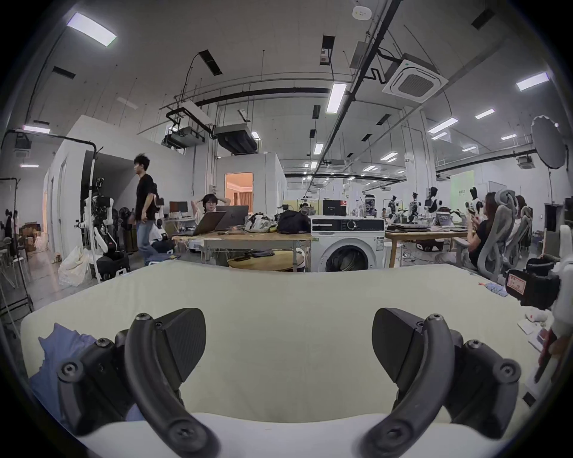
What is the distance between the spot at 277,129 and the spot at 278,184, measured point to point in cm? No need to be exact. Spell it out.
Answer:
Three hundred nineteen centimetres.
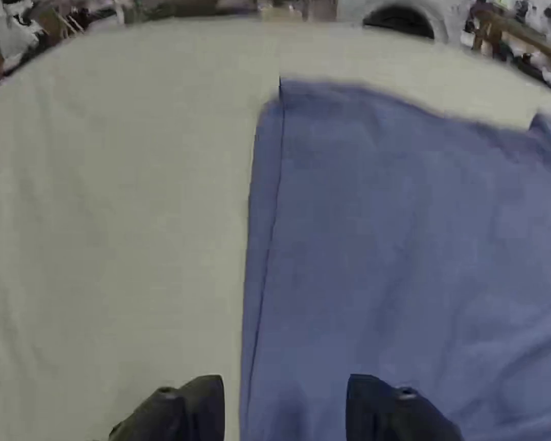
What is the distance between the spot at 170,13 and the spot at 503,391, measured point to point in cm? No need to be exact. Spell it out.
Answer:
One hundred seventy-nine centimetres.
